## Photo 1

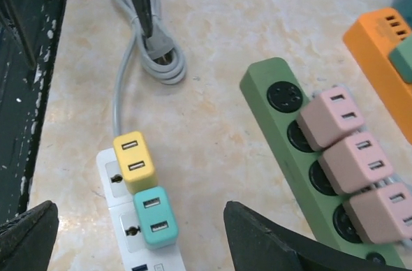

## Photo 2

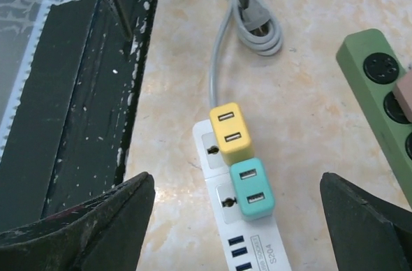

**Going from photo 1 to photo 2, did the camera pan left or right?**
left

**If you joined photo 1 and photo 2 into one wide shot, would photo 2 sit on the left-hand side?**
yes

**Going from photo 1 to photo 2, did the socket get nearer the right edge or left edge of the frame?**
right edge

